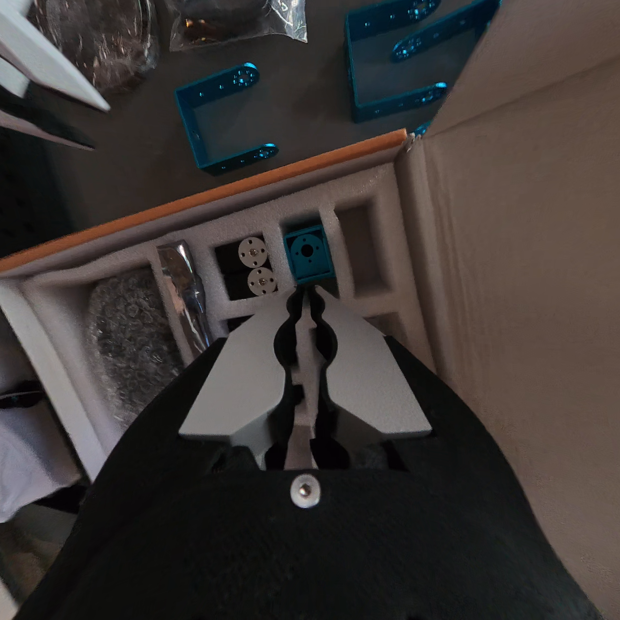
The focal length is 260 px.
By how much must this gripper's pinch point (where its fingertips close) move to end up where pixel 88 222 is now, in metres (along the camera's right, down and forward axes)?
(-0.211, -0.071, 0.097)

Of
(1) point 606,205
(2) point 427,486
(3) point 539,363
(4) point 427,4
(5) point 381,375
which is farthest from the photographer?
(4) point 427,4

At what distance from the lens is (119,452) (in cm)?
6.0

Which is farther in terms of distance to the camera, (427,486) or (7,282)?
(7,282)

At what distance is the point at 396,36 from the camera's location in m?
0.190

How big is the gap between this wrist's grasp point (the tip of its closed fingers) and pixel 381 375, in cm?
8.4

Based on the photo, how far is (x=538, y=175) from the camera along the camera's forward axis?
115 mm

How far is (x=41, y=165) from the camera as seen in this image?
23.5 centimetres

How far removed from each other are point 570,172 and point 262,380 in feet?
0.496

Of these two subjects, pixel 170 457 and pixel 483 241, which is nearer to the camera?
pixel 170 457

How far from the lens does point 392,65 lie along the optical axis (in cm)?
19.4

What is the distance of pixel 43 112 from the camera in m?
0.149

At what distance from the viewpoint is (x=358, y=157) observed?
0.462 feet

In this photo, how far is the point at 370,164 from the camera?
14.9cm

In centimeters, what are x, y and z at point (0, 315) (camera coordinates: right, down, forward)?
(-44.7, 0.9, 37.5)

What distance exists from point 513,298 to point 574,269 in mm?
25

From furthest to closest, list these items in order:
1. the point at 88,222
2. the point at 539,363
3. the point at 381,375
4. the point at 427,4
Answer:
the point at 88,222 > the point at 427,4 > the point at 539,363 > the point at 381,375

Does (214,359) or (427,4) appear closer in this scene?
(214,359)

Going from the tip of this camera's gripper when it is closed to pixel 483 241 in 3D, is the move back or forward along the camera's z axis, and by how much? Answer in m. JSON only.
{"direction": "back", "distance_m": 0.021}

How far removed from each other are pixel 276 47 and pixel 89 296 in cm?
25.0

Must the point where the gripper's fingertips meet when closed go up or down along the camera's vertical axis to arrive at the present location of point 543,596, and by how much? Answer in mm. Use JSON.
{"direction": "down", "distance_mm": 56}

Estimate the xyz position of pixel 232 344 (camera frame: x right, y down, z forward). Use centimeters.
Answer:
(-2.7, 1.2, 9.2)

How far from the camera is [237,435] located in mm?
64

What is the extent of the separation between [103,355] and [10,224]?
165 millimetres

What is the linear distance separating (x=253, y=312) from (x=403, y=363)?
0.397ft

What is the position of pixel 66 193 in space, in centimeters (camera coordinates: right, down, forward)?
(-23.0, -11.0, 24.6)

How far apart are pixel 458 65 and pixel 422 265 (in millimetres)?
162
